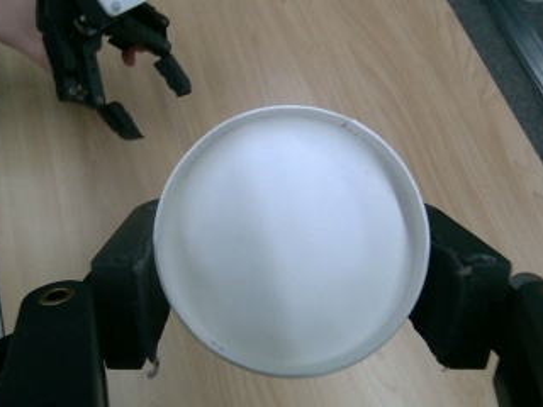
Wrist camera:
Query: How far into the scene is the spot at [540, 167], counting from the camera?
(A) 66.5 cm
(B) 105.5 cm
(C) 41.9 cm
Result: C
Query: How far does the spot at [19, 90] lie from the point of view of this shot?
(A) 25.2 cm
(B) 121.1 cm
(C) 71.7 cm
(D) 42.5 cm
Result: D
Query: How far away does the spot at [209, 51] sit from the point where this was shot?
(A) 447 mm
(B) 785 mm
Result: A
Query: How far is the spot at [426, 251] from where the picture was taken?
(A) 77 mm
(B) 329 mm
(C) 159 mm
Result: A
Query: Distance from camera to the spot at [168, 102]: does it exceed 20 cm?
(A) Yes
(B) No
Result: A
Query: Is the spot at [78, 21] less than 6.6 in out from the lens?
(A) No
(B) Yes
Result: A
